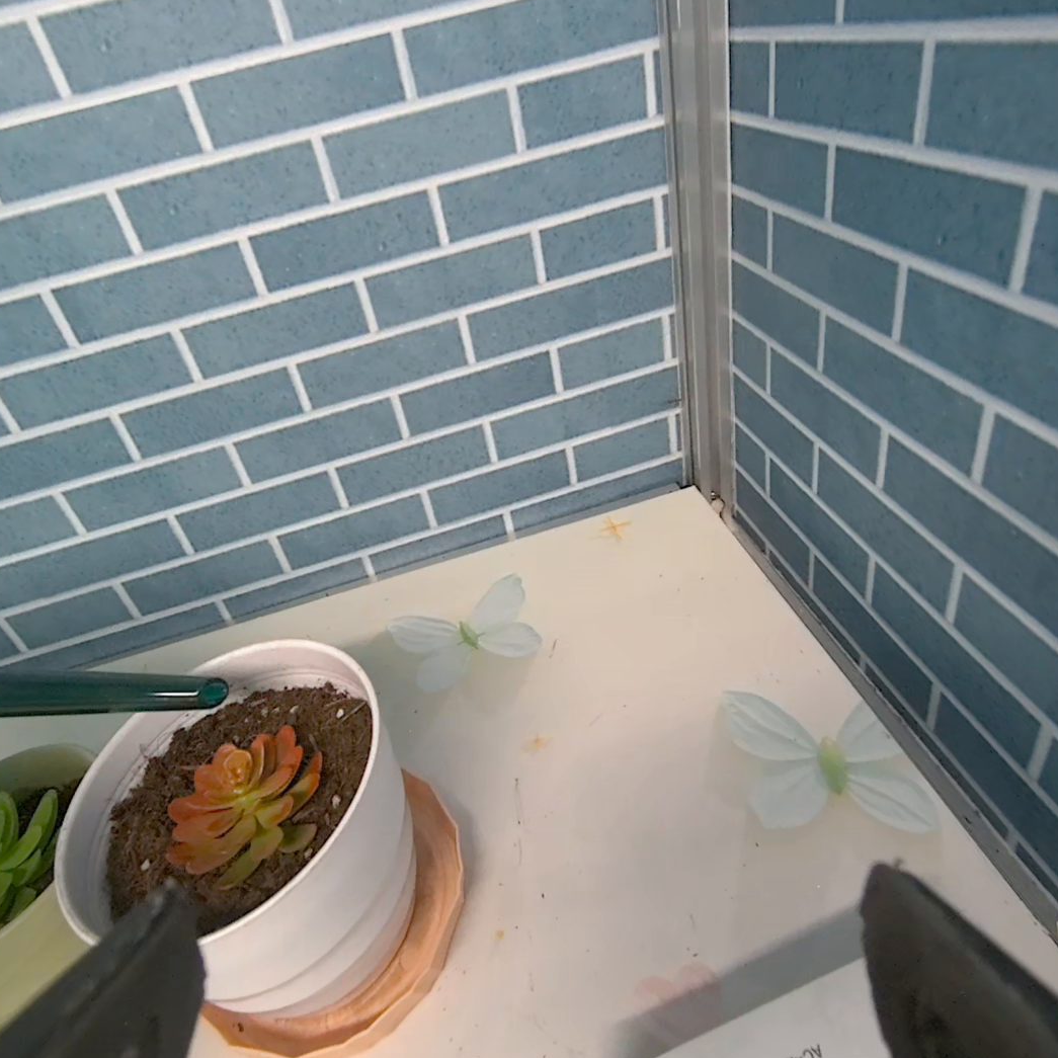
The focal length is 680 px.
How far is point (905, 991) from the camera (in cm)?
8.1
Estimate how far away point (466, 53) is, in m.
0.42
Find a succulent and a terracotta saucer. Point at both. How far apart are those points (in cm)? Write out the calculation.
Succulent: at (237, 808), depth ≈ 27.9 cm
Terracotta saucer: at (312, 1040), depth ≈ 30.1 cm
Offset in the image plane ≈ 10.7 cm
Depth offset = 30.1 - 27.9 = 2.2 cm
Straight-line distance = sqrt(offset in the image plane^2 + depth offset^2) = sqrt(10.7^2 + 2.2^2) = 10.9 cm
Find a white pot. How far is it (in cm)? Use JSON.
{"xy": [298, 956], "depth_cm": 25.6}
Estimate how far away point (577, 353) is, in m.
0.53
